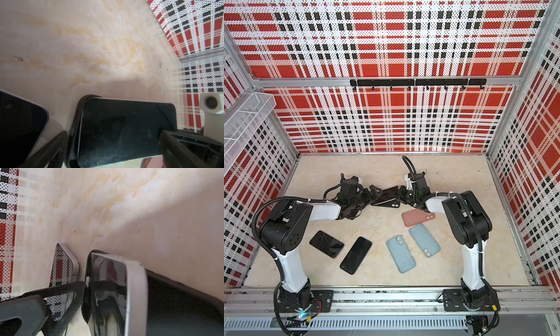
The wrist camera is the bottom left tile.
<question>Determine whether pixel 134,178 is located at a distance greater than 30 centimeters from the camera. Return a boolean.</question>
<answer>False</answer>
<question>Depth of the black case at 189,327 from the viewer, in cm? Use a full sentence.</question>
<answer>The black case at 189,327 is at a depth of 10.8 centimeters.</answer>
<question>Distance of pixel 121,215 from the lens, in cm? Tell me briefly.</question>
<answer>Pixel 121,215 has a depth from the camera of 17.5 centimeters.</answer>
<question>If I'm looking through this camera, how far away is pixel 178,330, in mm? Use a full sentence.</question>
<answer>From the viewpoint of this photo, pixel 178,330 is 113 millimeters away.</answer>
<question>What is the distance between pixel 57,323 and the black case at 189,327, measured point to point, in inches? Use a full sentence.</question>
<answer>distance from pixel 57,323 to the black case at 189,327 is roughly 6.5 inches</answer>
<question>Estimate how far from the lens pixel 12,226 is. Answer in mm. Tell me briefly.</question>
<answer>Along the camera's viewing axis, pixel 12,226 is 632 millimeters out.</answer>
